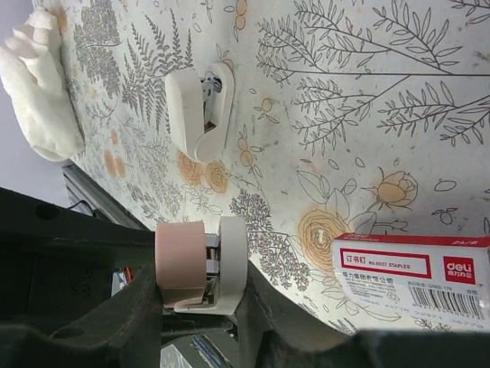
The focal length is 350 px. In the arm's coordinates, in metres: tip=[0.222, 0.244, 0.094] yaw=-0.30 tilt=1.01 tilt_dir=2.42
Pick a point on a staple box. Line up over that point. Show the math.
Staple box: at (407, 276)
Where the gripper would land: (339, 208)
Offset right in the picture ≈ 0.051 m
Offset up in the picture ≈ -0.004 m
Picture right, in the arm's axes = (cos(yaw), sin(yaw)) = (cos(-0.30), sin(-0.30)) = (0.955, -0.296)
Picture up, in the arm's axes = (-sin(yaw), cos(yaw)) = (0.296, 0.955)
Move = offset right × picture right + offset up × picture up = 0.051 × (0.955, -0.296) + (-0.004) × (0.296, 0.955) = (0.048, -0.019) m
New position = tip + move = (0.222, 0.244) + (0.048, -0.019) = (0.270, 0.225) m
Length of the move = √(0.048² + (-0.019)²) = 0.052 m
Already lined up (within 0.02 m)? 0.052 ≥ 0.02, so no
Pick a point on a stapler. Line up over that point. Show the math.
Stapler: at (199, 266)
Where the gripper would land: (339, 208)
Offset right in the picture ≈ 0.022 m, ignoring height (the point only appears left of the landing spot because of the viewpoint)
Offset up in the picture ≈ 0.019 m, ignoring height (the point only appears below the landing spot because of the viewpoint)
Picture right, in the arm's axes = (cos(yaw), sin(yaw)) = (cos(-0.30), sin(-0.30)) = (0.955, -0.296)
Picture up, in the arm's axes = (-sin(yaw), cos(yaw)) = (0.296, 0.955)
Move = offset right × picture right + offset up × picture up = 0.022 × (0.955, -0.296) + 0.019 × (0.296, 0.955) = (0.027, 0.012) m
New position = tip + move = (0.222, 0.244) + (0.027, 0.012) = (0.249, 0.256) m
Length of the move = √(0.027² + 0.012²) = 0.030 m
Already lined up (within 0.02 m)? 0.030 ≥ 0.02, so no
